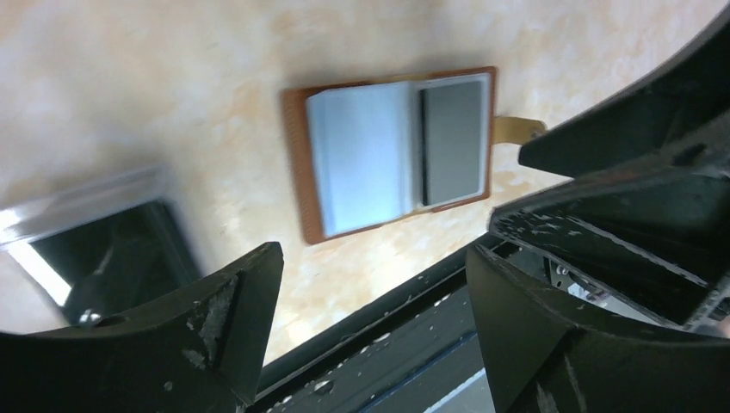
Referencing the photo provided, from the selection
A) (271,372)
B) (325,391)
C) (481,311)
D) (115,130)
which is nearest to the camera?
(481,311)

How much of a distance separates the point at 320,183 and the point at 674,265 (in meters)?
0.181

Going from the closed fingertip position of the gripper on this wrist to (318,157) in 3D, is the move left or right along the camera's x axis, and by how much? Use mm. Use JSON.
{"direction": "left", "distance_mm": 33}

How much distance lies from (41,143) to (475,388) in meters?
0.414

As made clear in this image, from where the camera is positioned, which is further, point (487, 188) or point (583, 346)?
point (487, 188)

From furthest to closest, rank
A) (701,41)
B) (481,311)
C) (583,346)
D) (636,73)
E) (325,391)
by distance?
(636,73) → (325,391) → (701,41) → (481,311) → (583,346)

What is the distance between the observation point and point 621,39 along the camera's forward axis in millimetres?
331

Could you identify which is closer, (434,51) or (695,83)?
(695,83)

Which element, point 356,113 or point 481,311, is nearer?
point 481,311

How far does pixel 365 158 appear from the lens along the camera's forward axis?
24.8 cm

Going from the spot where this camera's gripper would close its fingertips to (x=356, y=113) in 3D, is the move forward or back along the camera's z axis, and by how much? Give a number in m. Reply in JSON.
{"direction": "forward", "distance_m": 0.085}

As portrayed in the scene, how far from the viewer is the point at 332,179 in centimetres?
24.2

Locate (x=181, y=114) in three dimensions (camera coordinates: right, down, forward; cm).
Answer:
(-10.3, -5.0, 20.0)

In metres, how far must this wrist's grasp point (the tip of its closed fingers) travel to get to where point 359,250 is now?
0.132

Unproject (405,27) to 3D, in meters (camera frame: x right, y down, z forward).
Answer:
(0.022, -0.116, 0.239)

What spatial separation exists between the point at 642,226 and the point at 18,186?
27.3 cm

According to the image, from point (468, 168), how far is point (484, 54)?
84mm

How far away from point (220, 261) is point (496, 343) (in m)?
0.183

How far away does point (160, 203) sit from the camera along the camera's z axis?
0.686ft

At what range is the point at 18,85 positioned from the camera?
0.549 ft

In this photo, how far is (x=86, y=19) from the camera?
0.559 ft

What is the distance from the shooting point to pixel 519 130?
11.51 inches

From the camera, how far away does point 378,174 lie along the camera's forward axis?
0.256m

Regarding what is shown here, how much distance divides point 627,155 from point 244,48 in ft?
0.681

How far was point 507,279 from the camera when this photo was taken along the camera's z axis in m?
0.103

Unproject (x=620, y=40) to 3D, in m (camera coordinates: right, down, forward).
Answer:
(0.224, -0.149, 0.331)

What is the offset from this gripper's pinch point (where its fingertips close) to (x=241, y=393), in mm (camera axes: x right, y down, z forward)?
(-37, 34, -44)
